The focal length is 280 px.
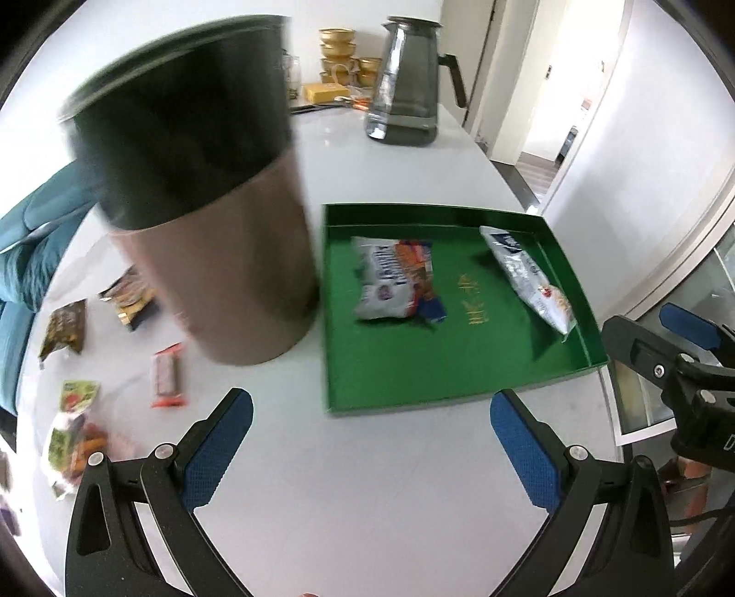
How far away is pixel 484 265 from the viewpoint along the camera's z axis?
1.016 ft

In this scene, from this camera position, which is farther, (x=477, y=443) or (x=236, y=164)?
(x=477, y=443)

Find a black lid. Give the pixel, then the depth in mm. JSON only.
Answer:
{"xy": [202, 198], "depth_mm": 102}

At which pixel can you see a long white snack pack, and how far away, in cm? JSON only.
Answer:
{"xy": [528, 276], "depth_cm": 27.7}

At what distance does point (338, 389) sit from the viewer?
0.231 meters

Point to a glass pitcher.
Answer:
[406,87]

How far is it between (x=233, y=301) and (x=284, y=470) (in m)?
0.139

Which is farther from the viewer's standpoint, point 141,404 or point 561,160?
point 561,160

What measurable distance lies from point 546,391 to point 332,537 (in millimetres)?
244

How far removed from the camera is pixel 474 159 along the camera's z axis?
0.453m

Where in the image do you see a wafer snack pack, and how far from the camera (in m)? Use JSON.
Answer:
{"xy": [395, 280], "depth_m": 0.243}

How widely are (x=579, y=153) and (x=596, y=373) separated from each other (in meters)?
1.427

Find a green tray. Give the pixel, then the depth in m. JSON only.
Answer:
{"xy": [442, 380], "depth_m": 0.240}

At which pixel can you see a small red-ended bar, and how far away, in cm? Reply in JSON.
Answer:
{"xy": [166, 376], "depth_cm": 20.8}

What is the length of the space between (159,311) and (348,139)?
0.420 meters

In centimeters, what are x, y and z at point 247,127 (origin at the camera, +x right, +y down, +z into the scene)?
(-5.2, -7.8, 9.4)

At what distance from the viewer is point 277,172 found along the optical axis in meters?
0.128

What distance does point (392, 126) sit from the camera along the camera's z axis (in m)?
0.413

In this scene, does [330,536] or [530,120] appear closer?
[330,536]

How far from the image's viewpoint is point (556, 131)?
69.79 inches

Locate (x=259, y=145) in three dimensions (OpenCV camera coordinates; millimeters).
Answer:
(-50, -75, 106)

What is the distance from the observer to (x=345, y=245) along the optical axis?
30.7cm

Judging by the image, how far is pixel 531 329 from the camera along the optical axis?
273 mm
